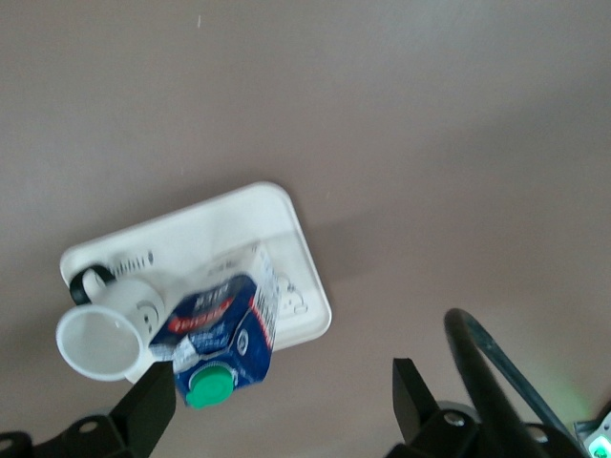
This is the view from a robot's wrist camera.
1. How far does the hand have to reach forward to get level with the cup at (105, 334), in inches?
10.4 inches
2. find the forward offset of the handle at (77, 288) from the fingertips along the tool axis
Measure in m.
0.242 meters
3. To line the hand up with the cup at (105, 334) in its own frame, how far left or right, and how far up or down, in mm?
left: 227 millimeters, down: 95 millimeters
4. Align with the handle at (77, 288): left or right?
left
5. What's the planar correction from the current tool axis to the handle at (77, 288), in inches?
left: 9.5 inches, down: 1.3 inches
